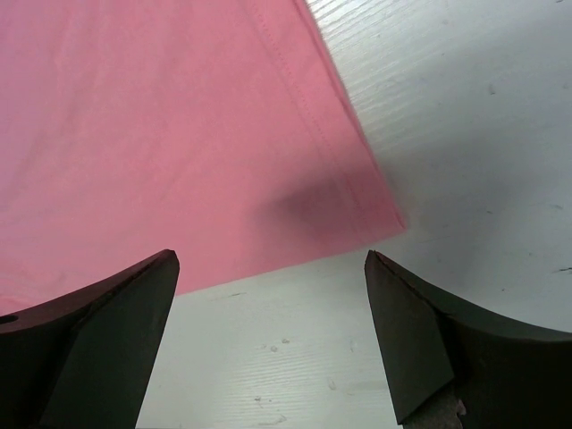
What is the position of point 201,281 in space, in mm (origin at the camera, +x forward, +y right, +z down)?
(257, -62, 46)

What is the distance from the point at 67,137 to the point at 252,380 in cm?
23.5

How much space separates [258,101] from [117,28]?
0.086 m

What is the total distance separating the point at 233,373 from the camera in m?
0.302

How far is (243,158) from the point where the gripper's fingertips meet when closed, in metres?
0.074

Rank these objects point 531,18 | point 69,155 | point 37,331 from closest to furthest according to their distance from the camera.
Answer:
1. point 37,331
2. point 531,18
3. point 69,155

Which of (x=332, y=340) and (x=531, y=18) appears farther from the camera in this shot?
(x=332, y=340)

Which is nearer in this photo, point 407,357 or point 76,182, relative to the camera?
point 407,357

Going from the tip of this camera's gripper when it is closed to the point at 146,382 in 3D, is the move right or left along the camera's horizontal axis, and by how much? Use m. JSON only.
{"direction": "left", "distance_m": 0.042}

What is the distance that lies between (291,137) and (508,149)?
10.3 cm

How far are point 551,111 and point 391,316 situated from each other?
0.380 feet

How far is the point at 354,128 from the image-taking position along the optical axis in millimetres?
174

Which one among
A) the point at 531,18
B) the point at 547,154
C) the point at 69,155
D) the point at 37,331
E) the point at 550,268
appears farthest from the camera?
the point at 69,155

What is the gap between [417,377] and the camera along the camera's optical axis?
0.093 metres

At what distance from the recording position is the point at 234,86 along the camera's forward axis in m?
0.181

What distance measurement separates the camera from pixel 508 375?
56 millimetres

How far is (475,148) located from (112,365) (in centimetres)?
16.9

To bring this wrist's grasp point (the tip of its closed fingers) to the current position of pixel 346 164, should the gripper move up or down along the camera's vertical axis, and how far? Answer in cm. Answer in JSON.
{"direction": "up", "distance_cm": 4.6}

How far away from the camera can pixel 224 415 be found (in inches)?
13.38

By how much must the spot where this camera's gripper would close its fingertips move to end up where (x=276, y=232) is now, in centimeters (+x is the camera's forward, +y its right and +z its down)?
(6.9, 0.0, -0.9)

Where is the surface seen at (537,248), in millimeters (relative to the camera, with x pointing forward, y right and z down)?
(177, 129, 15)

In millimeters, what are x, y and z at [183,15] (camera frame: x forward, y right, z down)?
(171, -51, -101)

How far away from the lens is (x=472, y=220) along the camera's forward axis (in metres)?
0.180

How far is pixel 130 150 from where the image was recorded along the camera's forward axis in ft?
0.721

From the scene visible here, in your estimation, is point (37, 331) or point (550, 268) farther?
point (550, 268)

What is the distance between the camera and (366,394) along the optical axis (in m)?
0.267

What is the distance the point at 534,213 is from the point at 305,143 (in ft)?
0.390
